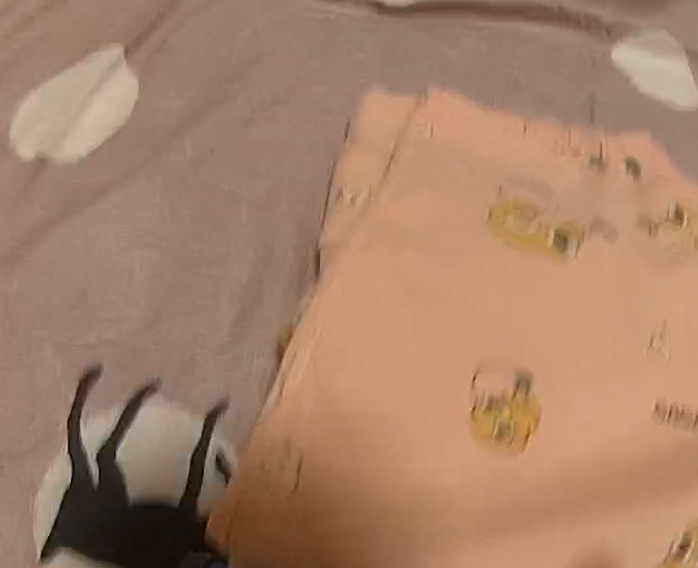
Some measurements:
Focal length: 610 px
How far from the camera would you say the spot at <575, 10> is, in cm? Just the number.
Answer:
33.1
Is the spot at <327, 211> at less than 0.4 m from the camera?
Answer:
yep
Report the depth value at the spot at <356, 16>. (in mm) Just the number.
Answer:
305
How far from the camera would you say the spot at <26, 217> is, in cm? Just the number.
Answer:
20.8
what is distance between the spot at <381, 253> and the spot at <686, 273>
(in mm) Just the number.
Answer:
128
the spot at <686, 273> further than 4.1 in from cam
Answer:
yep
